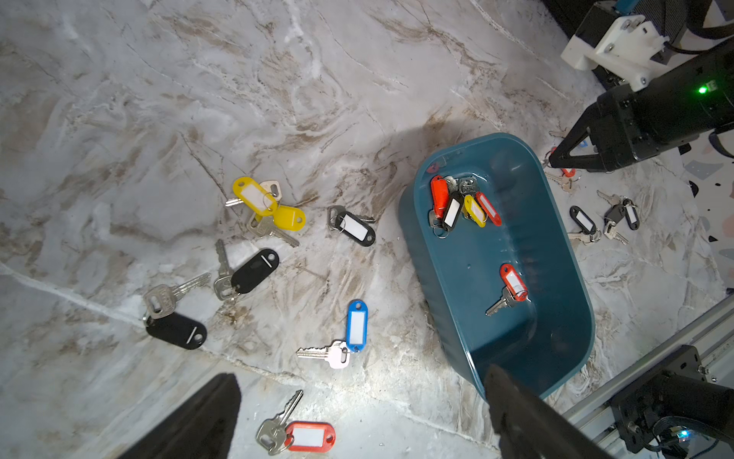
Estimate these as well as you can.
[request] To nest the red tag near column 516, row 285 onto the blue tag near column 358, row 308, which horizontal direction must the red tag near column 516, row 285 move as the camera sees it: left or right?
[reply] left
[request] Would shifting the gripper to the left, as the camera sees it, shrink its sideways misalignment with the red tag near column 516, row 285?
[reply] no
